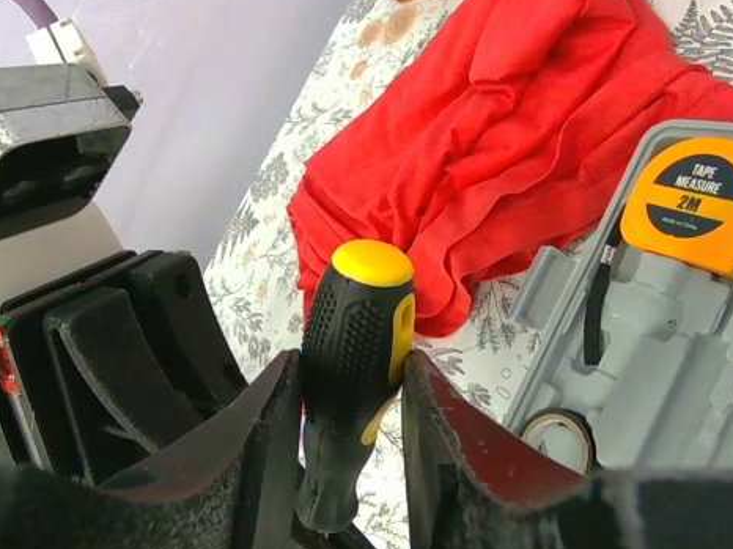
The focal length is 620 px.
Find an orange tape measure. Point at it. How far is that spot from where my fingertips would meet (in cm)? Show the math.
Where the fingertips would meet: pixel (351, 365), depth ≈ 14.9 cm
Orange tape measure: pixel (700, 203), depth ≈ 27.0 cm
Ahead = object depth - fingertip depth = 27.0 - 14.9 = 12.1 cm
Right of the fingertips ≈ 15.3 cm
Down from the fingertips ≈ -5.6 cm
Total distance = sqrt(ahead^2 + right^2 + down^2) = sqrt(12.1^2 + 15.3^2 + (-5.6)^2) = 20.3 cm
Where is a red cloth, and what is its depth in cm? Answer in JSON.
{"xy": [523, 109], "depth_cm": 37.7}
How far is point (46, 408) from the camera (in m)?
0.163
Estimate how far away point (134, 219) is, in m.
0.668
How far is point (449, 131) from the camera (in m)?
0.386
